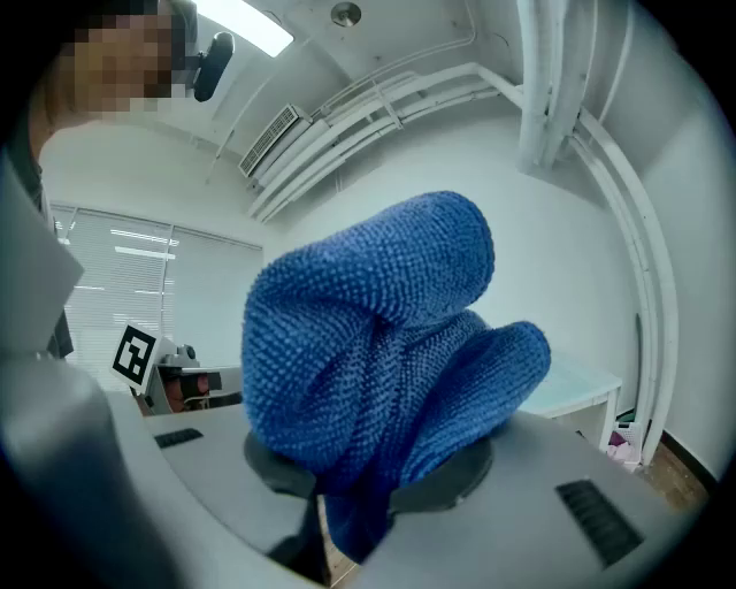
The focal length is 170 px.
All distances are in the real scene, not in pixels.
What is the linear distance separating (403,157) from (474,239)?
71.40 inches

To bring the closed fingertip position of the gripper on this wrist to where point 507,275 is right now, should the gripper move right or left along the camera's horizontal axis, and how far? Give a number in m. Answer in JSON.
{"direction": "right", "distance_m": 0.889}

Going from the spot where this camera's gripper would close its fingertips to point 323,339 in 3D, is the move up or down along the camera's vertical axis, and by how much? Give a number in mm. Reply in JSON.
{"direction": "up", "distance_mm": 36}

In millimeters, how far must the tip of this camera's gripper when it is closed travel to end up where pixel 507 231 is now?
1332

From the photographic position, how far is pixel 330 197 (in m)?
1.77

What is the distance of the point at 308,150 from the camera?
123.1cm

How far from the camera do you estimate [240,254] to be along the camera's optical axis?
1.64 m

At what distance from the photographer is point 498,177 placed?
96.7 cm

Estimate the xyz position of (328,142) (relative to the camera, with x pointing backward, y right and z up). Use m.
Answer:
(-1.201, -0.363, 1.298)

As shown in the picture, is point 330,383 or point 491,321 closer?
point 330,383

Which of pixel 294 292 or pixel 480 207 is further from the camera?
pixel 480 207

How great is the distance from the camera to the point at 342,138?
4.149ft

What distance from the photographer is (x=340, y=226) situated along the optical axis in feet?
5.46

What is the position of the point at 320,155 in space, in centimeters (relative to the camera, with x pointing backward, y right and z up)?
(-136.9, -47.6, 130.0)

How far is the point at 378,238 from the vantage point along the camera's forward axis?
60mm

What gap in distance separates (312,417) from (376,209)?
5.312ft

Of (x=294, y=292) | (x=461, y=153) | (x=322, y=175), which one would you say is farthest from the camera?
(x=322, y=175)

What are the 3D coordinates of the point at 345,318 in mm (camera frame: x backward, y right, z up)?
(-61, -9, -9)

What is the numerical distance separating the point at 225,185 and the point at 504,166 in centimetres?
278.9

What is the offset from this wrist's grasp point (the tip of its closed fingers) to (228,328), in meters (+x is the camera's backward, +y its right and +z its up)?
(-1.284, -1.367, -0.293)

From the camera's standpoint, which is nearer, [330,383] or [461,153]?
[330,383]

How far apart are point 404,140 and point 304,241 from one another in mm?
1524

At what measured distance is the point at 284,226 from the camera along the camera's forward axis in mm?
2197

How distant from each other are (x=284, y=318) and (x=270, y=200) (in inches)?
90.29

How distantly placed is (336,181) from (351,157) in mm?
338

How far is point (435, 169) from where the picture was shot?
47.68 inches

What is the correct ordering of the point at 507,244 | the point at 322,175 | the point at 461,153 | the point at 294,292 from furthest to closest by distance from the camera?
1. the point at 322,175
2. the point at 461,153
3. the point at 507,244
4. the point at 294,292
